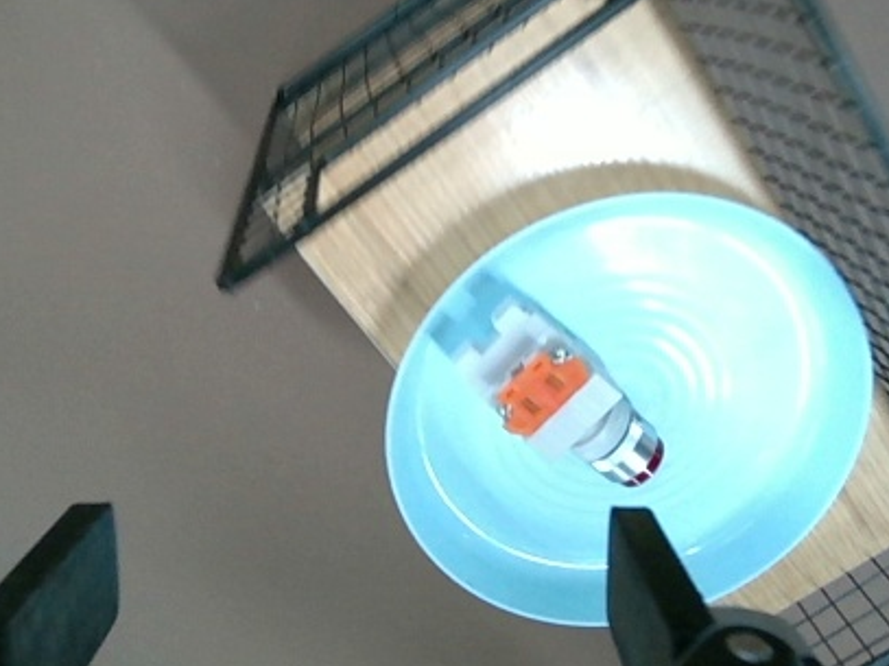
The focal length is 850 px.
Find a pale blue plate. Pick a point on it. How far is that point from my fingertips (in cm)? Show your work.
Where the fingertips would meet: pixel (362, 554), depth ≈ 16.4 cm
Pale blue plate: pixel (721, 322), depth ≈ 32.7 cm
Ahead = object depth - fingertip depth = 32.7 - 16.4 = 16.3 cm
Right of the fingertips ≈ 12.9 cm
Down from the fingertips ≈ -2.8 cm
Total distance = sqrt(ahead^2 + right^2 + down^2) = sqrt(16.3^2 + 12.9^2 + (-2.8)^2) = 21.0 cm
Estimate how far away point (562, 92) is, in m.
0.299
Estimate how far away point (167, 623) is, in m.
0.546
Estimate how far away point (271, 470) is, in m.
0.515
